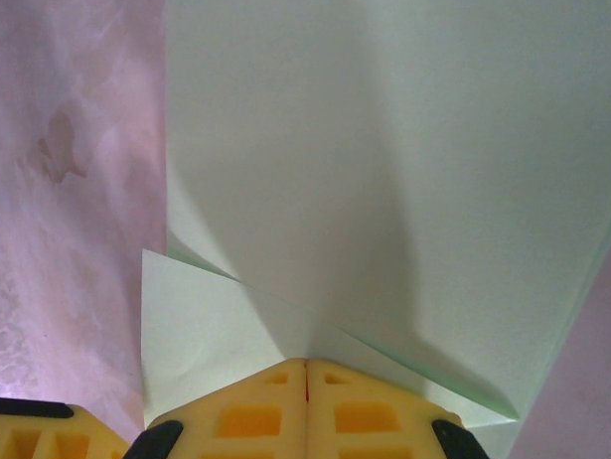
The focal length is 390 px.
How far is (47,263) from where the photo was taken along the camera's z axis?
0.655 ft

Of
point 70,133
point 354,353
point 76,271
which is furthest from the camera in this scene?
point 76,271

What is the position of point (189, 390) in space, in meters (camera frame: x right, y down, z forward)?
(-0.039, 0.054, 0.130)

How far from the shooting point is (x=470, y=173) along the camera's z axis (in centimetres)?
6.0

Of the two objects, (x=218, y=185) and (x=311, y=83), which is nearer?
(x=311, y=83)

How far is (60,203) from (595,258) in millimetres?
190

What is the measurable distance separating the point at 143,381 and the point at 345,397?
11.1 cm

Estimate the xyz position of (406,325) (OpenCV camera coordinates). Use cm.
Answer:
(1.9, 1.8, 7.3)

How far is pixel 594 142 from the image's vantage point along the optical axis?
0.167ft

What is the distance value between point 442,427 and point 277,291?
46 millimetres

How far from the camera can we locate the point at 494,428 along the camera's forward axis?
67 mm

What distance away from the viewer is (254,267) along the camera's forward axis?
97 millimetres

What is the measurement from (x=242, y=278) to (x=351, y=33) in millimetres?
62

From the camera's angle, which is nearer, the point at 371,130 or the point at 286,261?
the point at 371,130

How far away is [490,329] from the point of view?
0.209 ft

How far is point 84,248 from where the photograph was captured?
0.164 metres

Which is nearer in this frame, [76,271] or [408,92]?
[408,92]

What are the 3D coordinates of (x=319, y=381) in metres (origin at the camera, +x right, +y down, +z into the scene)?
(0.003, 0.030, 0.078)

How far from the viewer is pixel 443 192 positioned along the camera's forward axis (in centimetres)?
6.4

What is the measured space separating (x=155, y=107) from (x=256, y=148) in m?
0.042

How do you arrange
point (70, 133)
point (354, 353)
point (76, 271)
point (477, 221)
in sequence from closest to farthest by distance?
point (477, 221) → point (354, 353) → point (70, 133) → point (76, 271)

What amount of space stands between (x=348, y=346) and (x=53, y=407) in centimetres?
10.2

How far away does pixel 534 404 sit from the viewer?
2.43 inches
